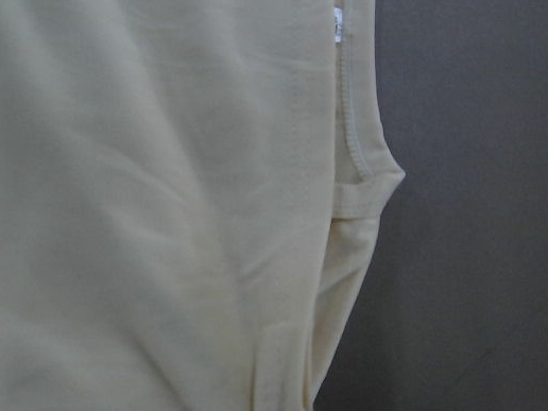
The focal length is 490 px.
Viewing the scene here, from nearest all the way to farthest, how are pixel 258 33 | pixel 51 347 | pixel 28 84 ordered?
1. pixel 51 347
2. pixel 28 84
3. pixel 258 33

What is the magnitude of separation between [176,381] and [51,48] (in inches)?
6.03

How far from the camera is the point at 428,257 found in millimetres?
205

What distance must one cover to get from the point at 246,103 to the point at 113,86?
59mm

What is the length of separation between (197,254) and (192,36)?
0.338 ft

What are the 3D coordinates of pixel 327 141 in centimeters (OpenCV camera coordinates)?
(2.3, -2.7, 21.3)

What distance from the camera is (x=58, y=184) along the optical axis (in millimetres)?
196

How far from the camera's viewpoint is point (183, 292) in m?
0.184

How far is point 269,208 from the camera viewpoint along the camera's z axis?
0.201m

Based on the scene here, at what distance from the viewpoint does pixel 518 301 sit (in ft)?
0.659

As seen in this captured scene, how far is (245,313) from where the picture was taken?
0.608 feet

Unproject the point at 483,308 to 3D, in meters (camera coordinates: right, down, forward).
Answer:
(0.084, 0.041, 0.199)

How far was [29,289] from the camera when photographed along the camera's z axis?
0.186m

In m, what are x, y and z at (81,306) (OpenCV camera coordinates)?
(-0.073, 0.038, 0.184)

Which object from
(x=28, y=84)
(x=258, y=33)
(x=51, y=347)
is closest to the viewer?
(x=51, y=347)

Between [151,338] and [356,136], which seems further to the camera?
[356,136]

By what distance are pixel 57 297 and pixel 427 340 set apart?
144 millimetres

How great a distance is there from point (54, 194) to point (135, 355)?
72 mm

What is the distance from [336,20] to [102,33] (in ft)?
0.358

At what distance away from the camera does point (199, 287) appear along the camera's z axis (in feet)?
0.613

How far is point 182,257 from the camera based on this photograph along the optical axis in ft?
0.624

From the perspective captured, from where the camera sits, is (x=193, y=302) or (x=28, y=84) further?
(x=28, y=84)

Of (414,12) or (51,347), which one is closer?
(51,347)
